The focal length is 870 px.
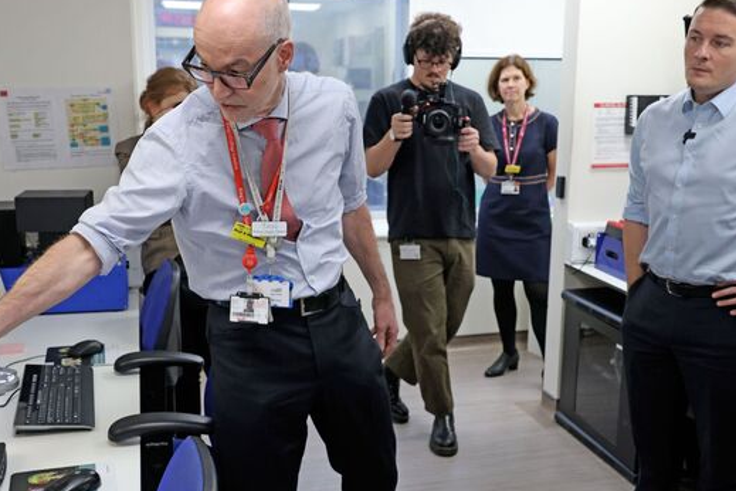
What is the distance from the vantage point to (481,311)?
538 centimetres

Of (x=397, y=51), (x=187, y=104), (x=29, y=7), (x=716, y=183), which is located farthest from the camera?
(x=397, y=51)

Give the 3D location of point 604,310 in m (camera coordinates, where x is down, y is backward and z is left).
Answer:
(0.27, -3.57, -0.99)

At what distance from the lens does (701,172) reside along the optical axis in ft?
7.88

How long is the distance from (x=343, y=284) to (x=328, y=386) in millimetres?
258

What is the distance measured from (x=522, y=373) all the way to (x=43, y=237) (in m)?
2.63

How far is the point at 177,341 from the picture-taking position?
2965 mm

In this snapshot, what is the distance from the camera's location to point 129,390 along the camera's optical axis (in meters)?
2.40

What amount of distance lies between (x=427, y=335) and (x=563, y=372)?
0.74m

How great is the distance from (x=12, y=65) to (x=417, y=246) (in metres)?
1.77

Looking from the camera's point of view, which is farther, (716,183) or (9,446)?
(716,183)

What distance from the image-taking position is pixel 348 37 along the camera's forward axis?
542 centimetres

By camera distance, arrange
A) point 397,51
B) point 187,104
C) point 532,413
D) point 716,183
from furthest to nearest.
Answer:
point 397,51 → point 532,413 → point 716,183 → point 187,104

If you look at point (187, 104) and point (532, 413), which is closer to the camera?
point (187, 104)

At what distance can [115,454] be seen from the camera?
1.96 metres

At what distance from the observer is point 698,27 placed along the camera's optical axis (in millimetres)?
2365

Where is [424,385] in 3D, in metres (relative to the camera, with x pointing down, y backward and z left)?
(0.61, -3.76, -0.25)

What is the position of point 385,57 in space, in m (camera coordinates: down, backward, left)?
(-1.17, -5.48, -0.11)

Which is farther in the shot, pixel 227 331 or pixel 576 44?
pixel 576 44

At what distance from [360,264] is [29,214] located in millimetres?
1469

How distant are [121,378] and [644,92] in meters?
2.64

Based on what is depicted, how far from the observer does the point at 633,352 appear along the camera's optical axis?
8.59ft

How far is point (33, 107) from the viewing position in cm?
355
